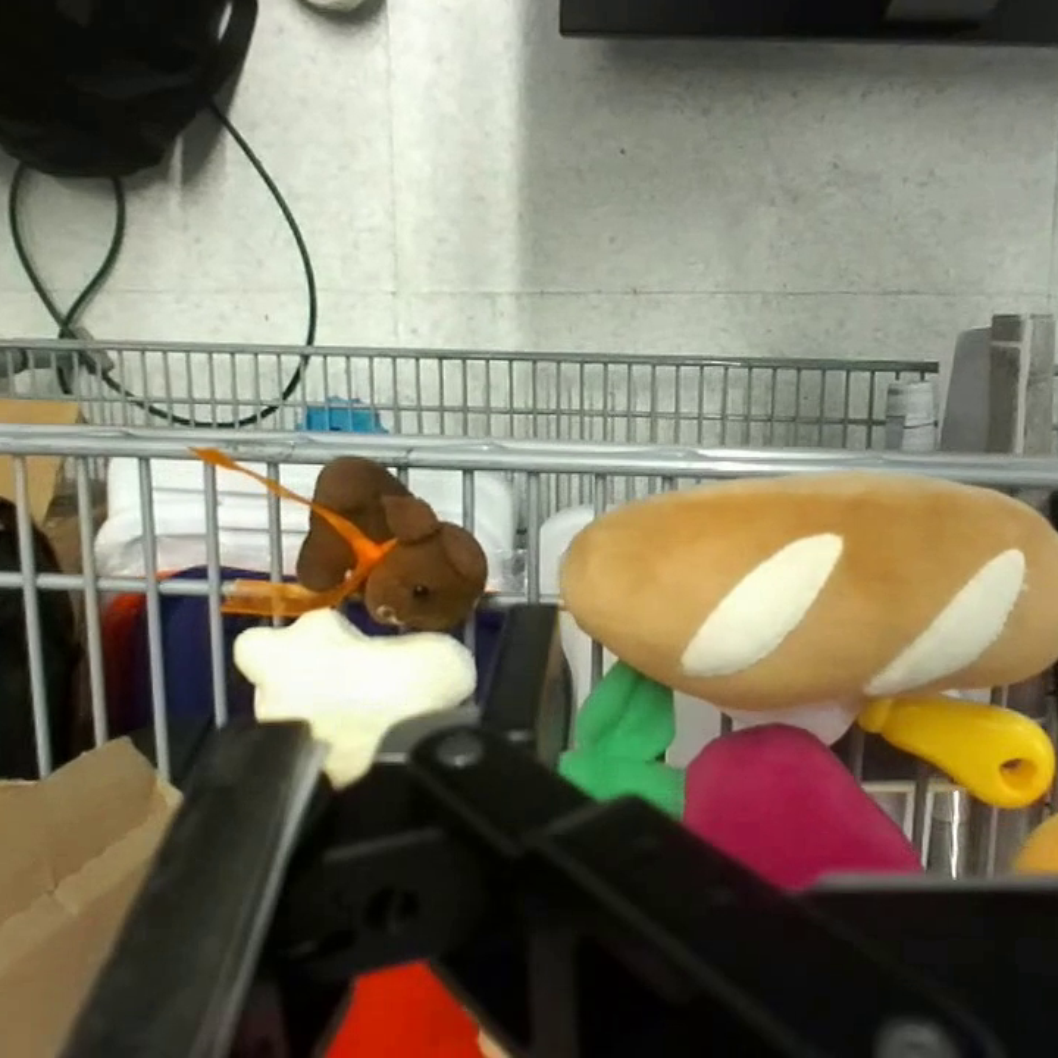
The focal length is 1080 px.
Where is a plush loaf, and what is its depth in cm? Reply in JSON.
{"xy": [828, 587], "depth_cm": 26.3}
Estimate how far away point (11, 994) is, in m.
0.274
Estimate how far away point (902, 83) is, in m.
0.972
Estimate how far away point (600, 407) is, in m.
0.969
